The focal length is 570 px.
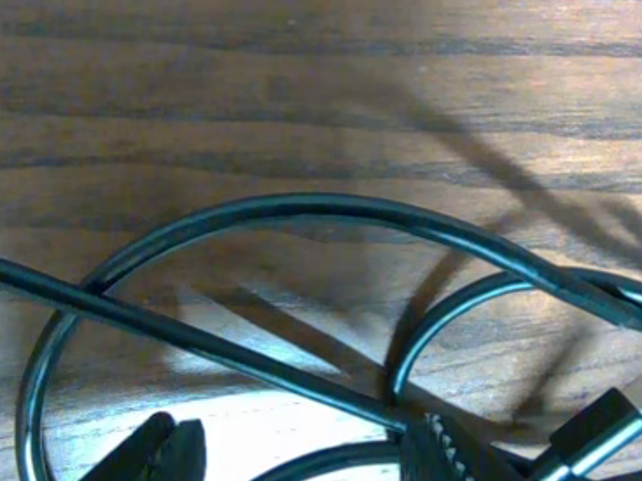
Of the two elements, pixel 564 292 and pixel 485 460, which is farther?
pixel 564 292

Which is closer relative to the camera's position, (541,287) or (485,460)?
(485,460)

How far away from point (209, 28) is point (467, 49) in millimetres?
51

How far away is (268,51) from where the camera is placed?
106mm

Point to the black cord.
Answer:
[319, 202]

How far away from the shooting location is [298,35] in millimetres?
107

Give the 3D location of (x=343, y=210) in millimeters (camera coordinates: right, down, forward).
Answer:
(4, -6, 113)

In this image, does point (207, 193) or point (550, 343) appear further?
point (550, 343)

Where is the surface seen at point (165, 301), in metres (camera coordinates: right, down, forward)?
(-0.030, 0.012, 0.109)

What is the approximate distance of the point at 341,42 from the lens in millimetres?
109

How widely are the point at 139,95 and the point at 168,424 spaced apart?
5.7 cm

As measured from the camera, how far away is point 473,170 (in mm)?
119

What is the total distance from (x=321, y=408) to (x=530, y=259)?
0.178 ft

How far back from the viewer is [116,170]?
0.10m

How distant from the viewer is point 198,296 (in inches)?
4.36

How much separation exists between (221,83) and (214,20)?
1.1 cm

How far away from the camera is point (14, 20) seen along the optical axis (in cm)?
9.5

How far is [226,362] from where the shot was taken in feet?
0.37
